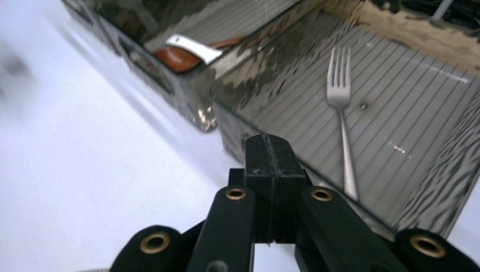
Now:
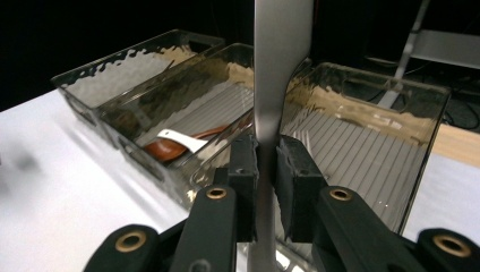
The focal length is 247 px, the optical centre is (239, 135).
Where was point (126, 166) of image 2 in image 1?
[130, 75]
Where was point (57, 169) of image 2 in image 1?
[53, 74]
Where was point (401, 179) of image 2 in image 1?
[454, 116]
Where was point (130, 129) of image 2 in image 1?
[135, 32]
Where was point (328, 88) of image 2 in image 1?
out of view
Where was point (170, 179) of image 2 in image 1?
[182, 92]
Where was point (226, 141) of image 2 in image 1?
[250, 50]
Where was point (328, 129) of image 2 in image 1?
[372, 50]
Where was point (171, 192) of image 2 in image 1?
[182, 108]
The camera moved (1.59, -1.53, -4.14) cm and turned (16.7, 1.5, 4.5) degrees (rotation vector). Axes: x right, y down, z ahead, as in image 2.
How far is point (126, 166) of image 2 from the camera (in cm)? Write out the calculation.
Match in image 1: (130, 75)
Lens distortion: small
With the camera's turn undone = (130, 75) rotated by (-16.7, -1.5, -4.5) degrees = (123, 157)
Shift in y = 157 − 166 = -9 px, too small to triangulate
Depth by eye ≈ 34.0 cm
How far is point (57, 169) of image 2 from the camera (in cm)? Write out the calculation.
Match in image 1: (53, 74)
Lens distortion: small
With the camera's turn undone = (53, 74) rotated by (-16.7, -1.5, -4.5) degrees = (45, 162)
Shift in x = 45 − 57 = -12 px
Pixels from centre = 45 − 239 = -194 px
Depth = (focal length × move right − pixels from centre × move ahead) ÷ shift = (247 × 1.59 − (-194) × (-4.14)) ÷ (-12) = (392.73 − 803.16) ÷ (-12) = -410.43 ÷ (-12) = 34.2 cm
